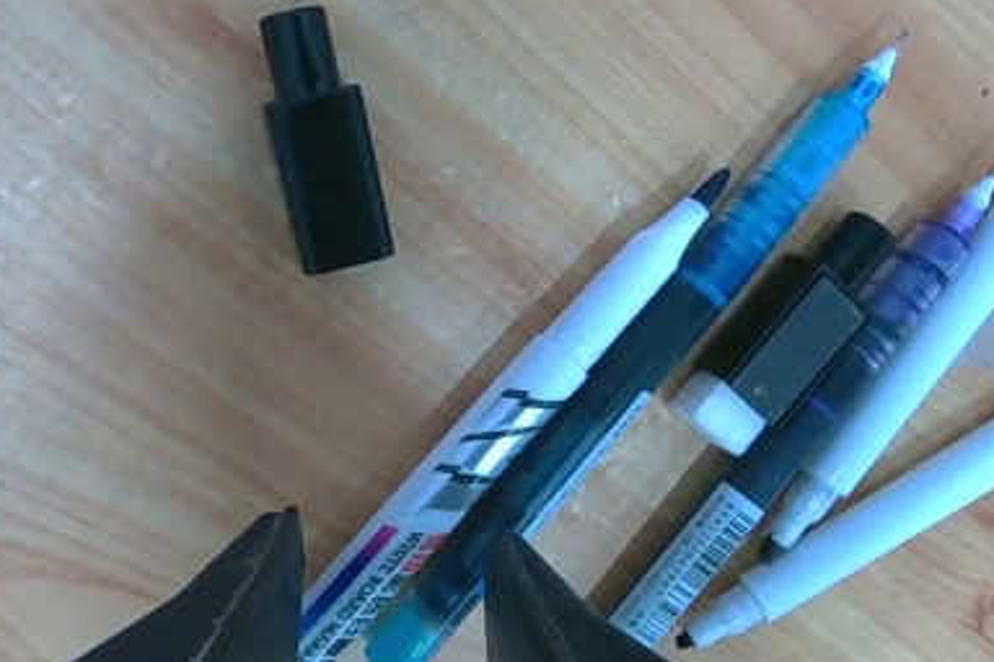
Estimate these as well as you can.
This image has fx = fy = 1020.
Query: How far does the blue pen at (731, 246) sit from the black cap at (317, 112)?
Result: About 6.4 centimeters.
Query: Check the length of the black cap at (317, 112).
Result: About 3.3 centimeters.
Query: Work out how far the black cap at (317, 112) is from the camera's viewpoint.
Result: About 12.9 centimeters.
